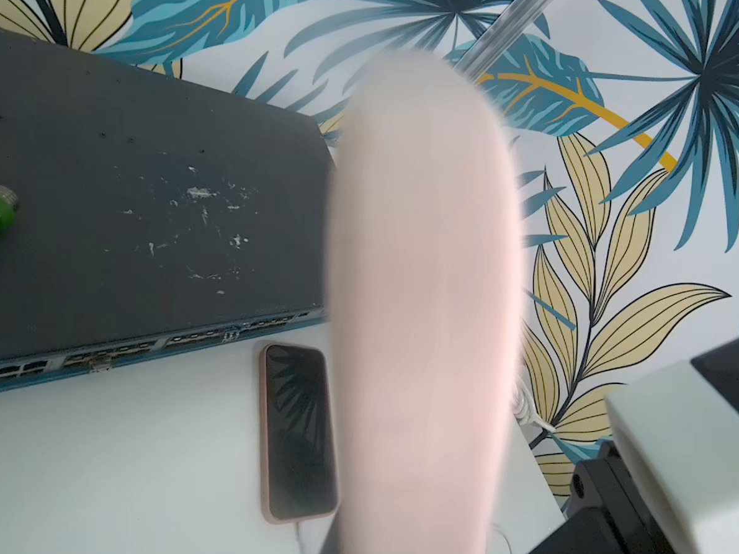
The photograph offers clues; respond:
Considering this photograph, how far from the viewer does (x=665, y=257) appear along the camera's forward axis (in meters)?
0.556

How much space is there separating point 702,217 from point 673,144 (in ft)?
0.328

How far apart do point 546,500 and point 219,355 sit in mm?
516

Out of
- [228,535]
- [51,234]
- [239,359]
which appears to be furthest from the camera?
[239,359]

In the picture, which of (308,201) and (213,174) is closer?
(213,174)

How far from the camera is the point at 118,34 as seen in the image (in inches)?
17.18

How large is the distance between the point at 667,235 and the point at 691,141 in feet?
0.395

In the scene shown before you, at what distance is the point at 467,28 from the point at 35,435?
708 mm

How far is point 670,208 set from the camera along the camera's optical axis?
0.545 metres

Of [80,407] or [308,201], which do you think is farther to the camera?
[308,201]

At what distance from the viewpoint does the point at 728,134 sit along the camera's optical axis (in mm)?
495

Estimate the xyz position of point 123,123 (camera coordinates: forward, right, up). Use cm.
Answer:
(40.3, -23.4, 13.8)

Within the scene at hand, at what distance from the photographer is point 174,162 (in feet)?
1.380

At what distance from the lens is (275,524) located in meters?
0.367

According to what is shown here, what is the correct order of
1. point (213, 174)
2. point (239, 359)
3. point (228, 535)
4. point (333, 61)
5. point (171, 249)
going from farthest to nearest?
point (333, 61)
point (213, 174)
point (239, 359)
point (171, 249)
point (228, 535)

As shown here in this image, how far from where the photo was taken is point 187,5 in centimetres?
44.1

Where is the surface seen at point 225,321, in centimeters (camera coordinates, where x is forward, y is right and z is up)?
(37.8, -12.6, -3.6)

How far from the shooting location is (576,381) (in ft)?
2.153

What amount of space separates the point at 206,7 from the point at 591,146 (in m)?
0.549

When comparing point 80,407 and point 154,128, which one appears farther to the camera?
point 154,128

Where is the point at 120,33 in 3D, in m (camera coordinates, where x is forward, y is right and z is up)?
(0.437, -0.261, 0.240)

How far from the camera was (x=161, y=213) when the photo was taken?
15.15 inches

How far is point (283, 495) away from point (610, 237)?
1.770 feet
